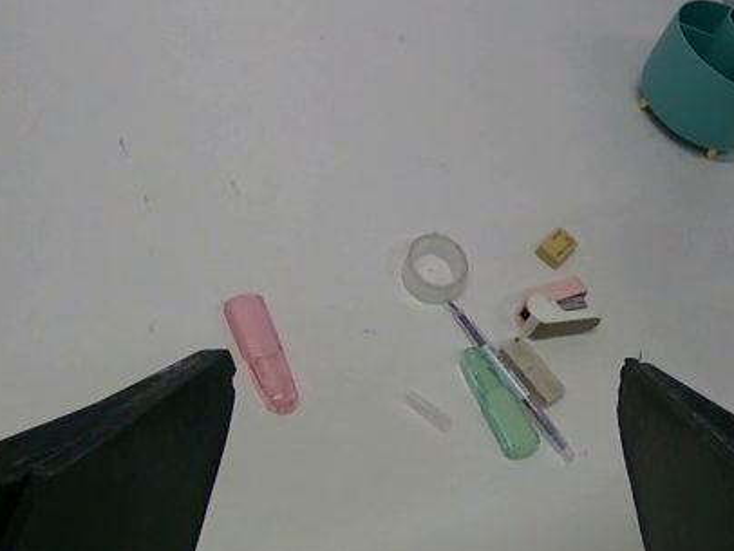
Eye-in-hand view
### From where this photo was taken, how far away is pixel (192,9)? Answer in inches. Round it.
26

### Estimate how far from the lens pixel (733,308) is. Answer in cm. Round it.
60

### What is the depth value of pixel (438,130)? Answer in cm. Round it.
64

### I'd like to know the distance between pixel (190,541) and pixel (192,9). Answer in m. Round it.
0.61

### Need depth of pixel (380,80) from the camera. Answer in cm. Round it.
66

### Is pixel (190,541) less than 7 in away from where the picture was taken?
yes

